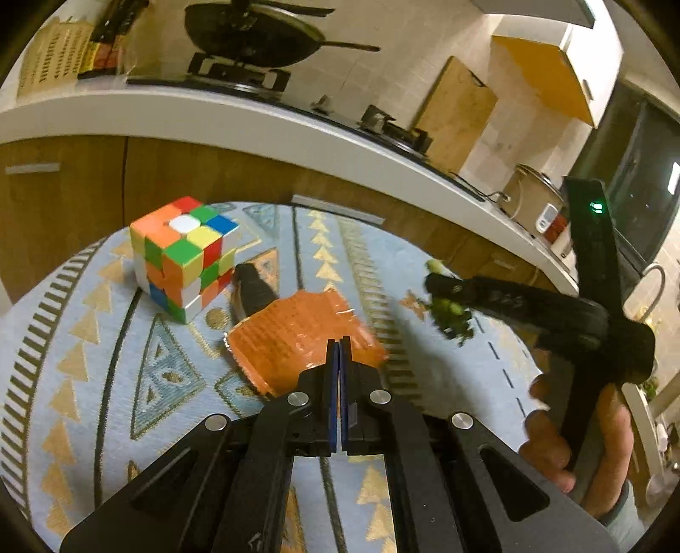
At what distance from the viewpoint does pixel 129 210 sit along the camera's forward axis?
0.821 feet

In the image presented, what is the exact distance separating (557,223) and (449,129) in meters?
0.78

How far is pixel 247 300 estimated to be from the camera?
17.8 centimetres

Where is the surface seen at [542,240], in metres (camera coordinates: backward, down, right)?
(-1.041, -0.211, 1.042)

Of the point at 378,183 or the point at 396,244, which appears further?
the point at 396,244

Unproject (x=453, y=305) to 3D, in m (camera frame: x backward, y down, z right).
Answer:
(-0.184, 0.018, 0.086)

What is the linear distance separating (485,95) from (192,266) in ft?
3.97

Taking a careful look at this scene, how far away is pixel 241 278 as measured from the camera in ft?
0.62

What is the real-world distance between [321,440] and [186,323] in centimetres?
13.2

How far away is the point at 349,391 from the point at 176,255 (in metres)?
0.11

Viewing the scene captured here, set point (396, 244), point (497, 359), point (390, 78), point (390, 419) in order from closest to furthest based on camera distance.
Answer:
point (390, 419) < point (497, 359) < point (396, 244) < point (390, 78)

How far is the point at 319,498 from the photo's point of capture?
4.22 inches

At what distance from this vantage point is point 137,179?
0.23 metres

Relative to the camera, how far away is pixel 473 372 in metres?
0.23

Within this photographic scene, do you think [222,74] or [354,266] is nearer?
[354,266]

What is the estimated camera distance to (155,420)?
0.331 ft

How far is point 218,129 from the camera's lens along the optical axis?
0.22 m

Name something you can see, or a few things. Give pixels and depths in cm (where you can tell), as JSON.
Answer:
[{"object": "colourful puzzle cube", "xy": [183, 251], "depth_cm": 12.6}, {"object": "orange foil wrapper", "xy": [293, 340], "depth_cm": 15.5}, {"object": "rug", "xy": [85, 340]}, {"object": "stalk", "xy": [453, 317], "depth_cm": 18.7}]
